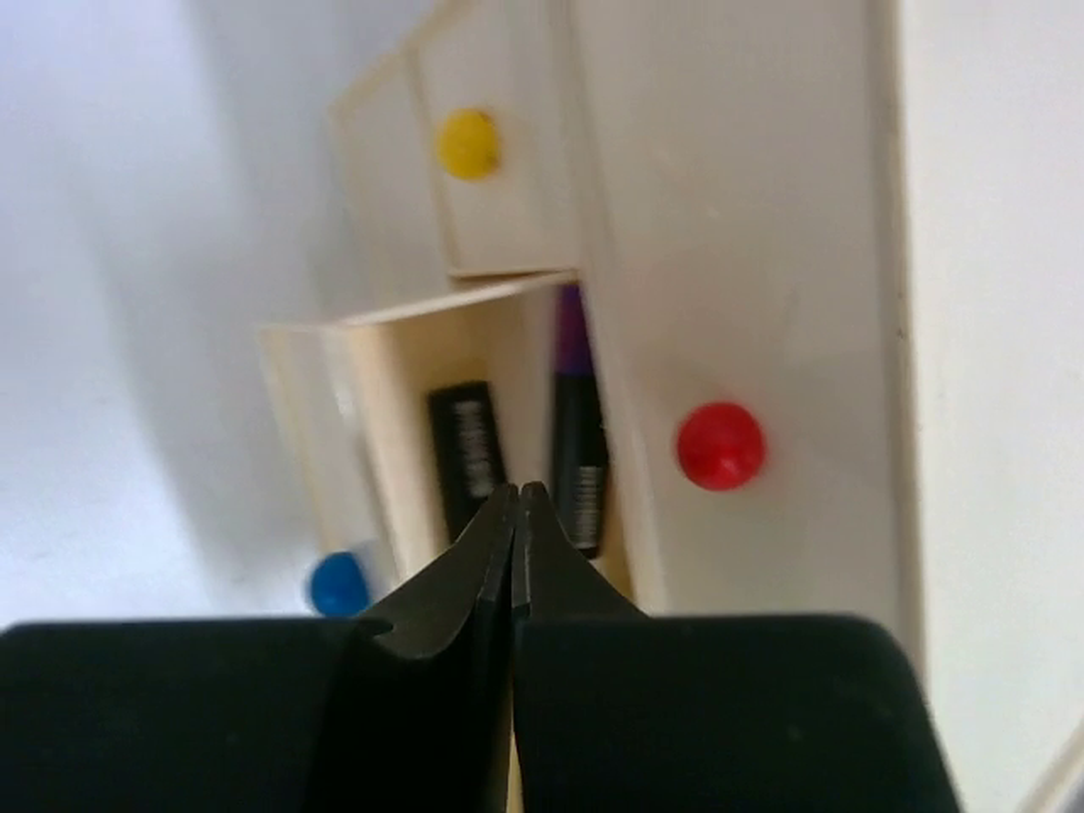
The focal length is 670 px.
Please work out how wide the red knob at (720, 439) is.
1.8 centimeters
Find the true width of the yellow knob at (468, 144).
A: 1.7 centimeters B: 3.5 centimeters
A: 1.7 centimeters
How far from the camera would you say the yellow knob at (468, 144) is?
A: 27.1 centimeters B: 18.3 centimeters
B: 18.3 centimeters
